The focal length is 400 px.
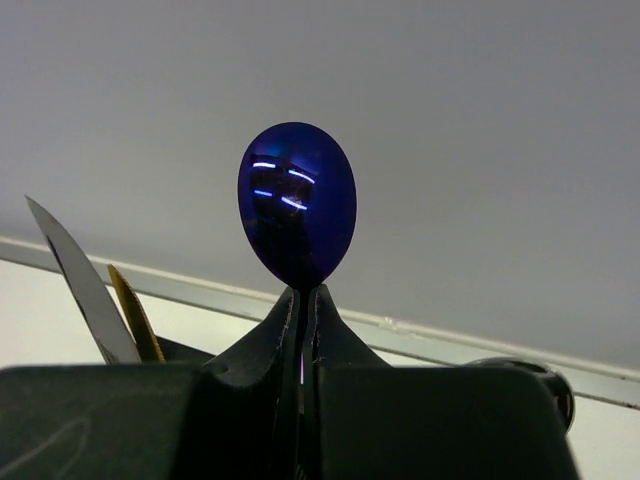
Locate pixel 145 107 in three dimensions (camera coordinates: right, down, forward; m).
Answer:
(-0.127, -0.097, 0.282)

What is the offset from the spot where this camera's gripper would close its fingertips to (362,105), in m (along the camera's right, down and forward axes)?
(0.029, -0.099, 0.080)

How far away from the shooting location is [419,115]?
0.223m

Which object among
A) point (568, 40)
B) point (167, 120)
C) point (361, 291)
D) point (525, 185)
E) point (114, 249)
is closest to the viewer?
point (568, 40)

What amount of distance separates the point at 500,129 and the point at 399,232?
10.6cm

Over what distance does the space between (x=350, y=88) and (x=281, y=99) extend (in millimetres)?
46

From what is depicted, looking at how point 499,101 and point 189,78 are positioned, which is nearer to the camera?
point 499,101

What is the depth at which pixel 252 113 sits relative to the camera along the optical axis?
25.8cm

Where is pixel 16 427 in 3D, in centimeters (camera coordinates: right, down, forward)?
(-2.4, 1.5, 3.1)

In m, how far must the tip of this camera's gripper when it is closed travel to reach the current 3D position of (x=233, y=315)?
0.273

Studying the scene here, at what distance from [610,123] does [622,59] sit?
3.2 centimetres

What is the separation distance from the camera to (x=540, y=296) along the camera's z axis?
295mm

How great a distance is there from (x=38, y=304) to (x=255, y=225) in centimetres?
43.3

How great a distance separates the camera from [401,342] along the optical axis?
36.7cm

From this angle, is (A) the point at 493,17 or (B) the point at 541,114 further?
(B) the point at 541,114

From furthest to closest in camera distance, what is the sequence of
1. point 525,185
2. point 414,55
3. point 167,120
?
point 167,120 > point 525,185 > point 414,55

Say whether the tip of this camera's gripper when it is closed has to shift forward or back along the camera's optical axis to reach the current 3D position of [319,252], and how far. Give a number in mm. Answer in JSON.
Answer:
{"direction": "back", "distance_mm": 22}

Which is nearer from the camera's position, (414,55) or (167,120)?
(414,55)

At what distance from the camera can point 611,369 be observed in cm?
31.5

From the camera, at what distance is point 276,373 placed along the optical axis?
71mm

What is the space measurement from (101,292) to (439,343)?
28.2 centimetres

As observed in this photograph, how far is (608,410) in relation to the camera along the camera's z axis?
0.965 ft

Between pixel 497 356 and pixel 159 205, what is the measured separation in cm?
33.5

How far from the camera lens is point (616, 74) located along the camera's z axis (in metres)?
0.178

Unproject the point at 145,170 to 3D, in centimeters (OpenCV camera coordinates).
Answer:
(-15.1, -6.2, 33.7)

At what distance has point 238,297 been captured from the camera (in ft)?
1.374

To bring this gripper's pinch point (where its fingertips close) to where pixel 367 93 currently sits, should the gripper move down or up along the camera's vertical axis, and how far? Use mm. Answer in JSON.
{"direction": "up", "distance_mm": 104}
